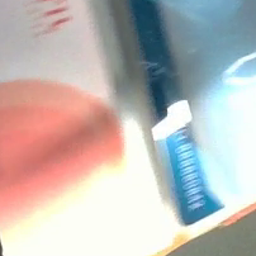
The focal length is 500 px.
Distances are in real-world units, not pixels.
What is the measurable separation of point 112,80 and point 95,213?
0.03 metres

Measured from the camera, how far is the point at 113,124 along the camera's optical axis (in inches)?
5.00

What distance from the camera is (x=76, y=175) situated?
12.7 centimetres

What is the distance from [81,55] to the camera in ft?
0.39

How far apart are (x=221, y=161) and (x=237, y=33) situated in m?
0.04

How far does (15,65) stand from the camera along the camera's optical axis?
0.379ft

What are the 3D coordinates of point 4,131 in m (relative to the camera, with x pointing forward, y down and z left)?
(0.119, 0.000, 0.027)

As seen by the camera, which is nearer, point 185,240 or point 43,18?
point 43,18

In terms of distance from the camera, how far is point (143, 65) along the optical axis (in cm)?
12.6

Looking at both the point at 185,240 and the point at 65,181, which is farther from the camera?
the point at 185,240

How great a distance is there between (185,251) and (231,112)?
0.154 feet

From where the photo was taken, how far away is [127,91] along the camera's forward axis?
12.6 centimetres

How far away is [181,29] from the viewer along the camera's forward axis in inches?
5.01

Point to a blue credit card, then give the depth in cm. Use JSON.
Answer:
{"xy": [236, 38], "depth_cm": 13.4}

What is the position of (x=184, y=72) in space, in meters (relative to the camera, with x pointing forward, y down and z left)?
(0.131, -0.014, -0.015)

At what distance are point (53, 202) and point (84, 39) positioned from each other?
0.04 metres

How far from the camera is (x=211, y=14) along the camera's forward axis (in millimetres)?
129
